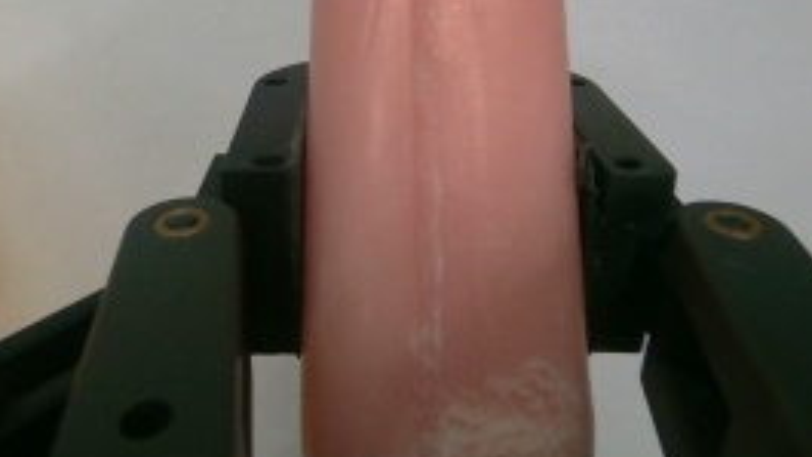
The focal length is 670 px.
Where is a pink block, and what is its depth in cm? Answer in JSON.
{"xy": [445, 360], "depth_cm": 7.3}
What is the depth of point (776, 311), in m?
0.06
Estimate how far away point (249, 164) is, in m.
0.08
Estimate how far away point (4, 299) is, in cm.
17.3
